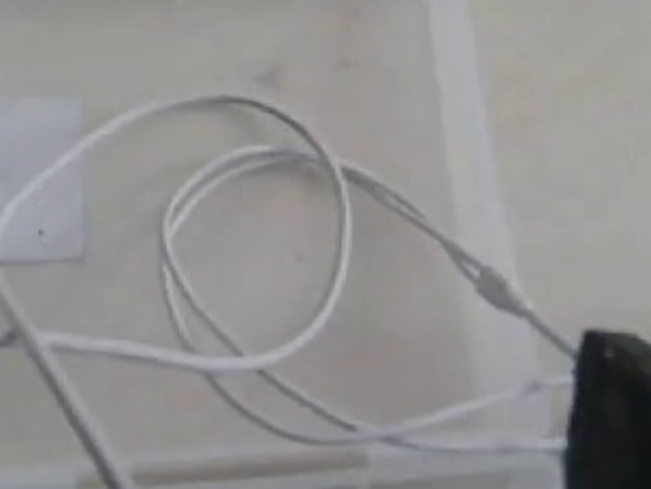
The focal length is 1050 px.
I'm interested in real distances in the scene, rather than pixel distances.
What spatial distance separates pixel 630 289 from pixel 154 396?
0.09 metres

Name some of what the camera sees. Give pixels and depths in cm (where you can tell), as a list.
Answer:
- cable (109, 472)
- small white sticker (11, 180): 19.0 cm
- case (203, 20): 20.8 cm

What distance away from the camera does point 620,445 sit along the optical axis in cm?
11.3

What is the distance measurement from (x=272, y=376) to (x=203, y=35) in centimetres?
6.9

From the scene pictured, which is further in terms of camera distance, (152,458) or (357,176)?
(357,176)

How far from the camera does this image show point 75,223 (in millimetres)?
190

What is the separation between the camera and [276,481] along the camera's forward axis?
0.19 m

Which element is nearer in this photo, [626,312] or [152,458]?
[152,458]

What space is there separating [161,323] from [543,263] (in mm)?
75

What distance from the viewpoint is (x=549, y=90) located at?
0.22 m

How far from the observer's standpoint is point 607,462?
0.381 ft

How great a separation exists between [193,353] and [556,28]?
0.10 meters

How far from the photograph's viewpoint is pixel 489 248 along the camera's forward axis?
8.19 inches

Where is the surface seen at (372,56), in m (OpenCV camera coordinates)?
(0.010, -0.038, 0.214)

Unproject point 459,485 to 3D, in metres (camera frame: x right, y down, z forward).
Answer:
(0.023, 0.042, 0.194)

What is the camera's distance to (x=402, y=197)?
206 mm

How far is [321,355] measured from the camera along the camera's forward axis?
19.5 cm

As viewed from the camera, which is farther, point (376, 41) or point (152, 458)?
point (376, 41)
